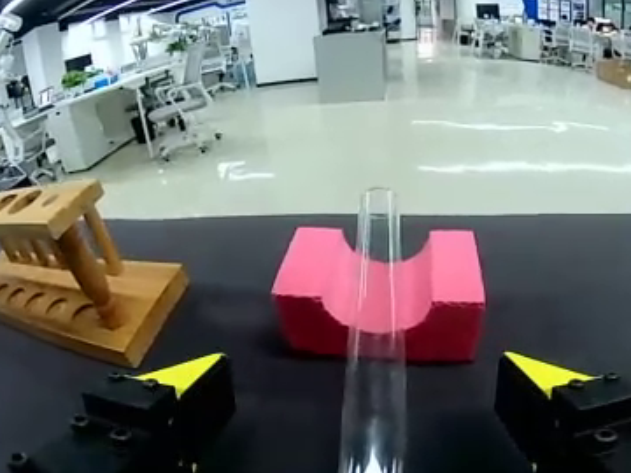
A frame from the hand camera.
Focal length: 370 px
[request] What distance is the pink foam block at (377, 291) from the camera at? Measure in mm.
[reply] 149
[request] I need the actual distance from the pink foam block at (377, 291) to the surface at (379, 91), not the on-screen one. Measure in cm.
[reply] 378.9
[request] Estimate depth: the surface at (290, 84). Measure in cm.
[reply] 480.7
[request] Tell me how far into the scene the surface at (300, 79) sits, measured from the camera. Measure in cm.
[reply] 472.7
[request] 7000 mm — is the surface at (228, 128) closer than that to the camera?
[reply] yes
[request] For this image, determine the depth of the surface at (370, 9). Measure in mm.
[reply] 5026
